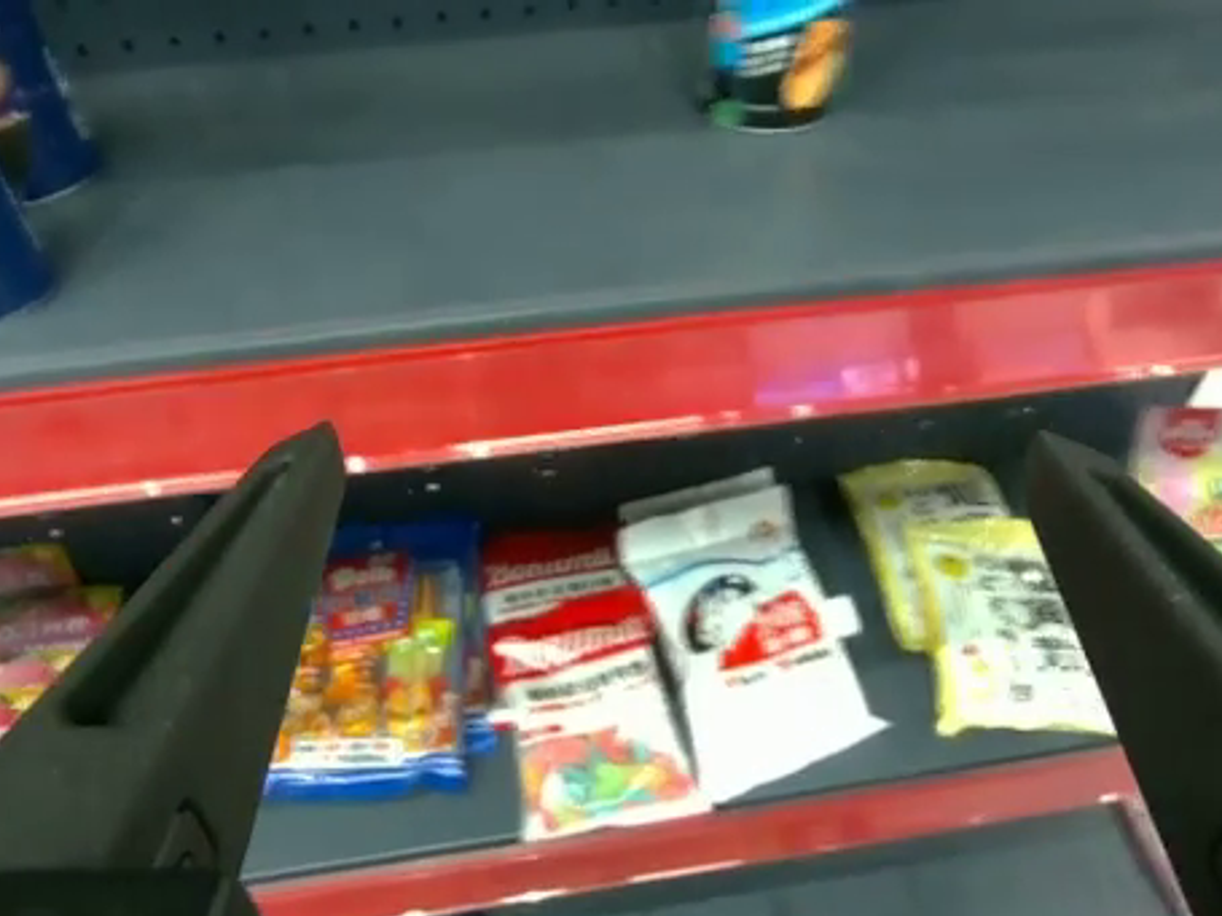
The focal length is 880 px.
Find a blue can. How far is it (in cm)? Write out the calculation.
Position in the image: (788, 84)
Opposite edges: (710, 65), (844, 65)
Size in the image = 844 - 710 = 134 px
Real size ≈ 5.9 cm
Depth = focal length × real size / size in the image = 880 × 5.9 / 134 = 38.7 cm
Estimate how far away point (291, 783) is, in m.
0.60
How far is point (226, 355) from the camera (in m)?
0.29
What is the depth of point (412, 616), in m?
0.68
